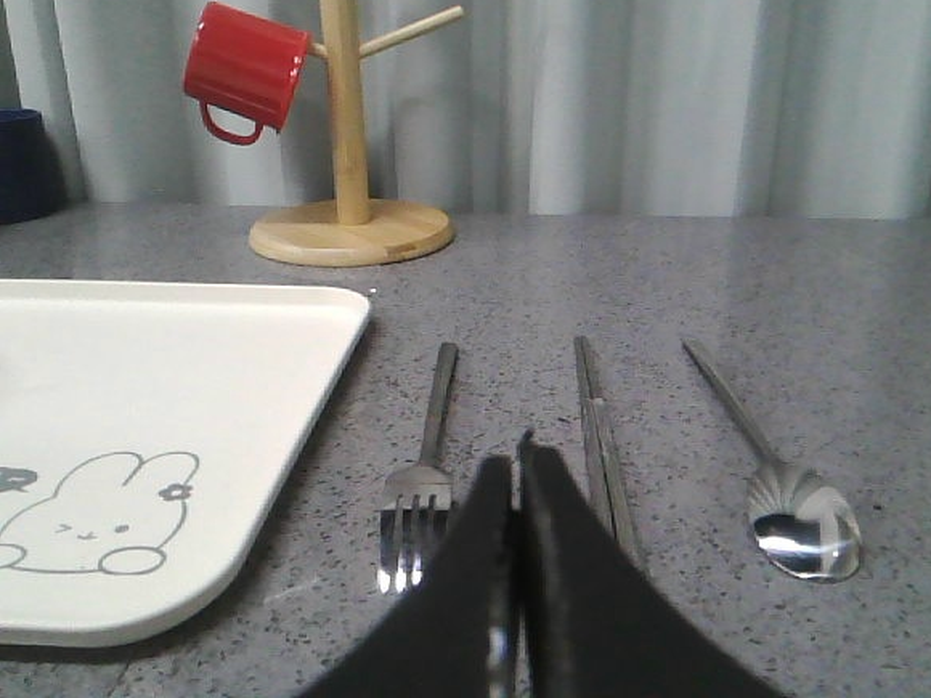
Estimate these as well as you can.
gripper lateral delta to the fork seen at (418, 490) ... Left: 4 cm
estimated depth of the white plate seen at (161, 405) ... 35 cm
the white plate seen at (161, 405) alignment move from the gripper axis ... Left: 16 cm, down: 10 cm
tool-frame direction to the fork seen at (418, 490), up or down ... Down
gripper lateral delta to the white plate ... Left: 16 cm
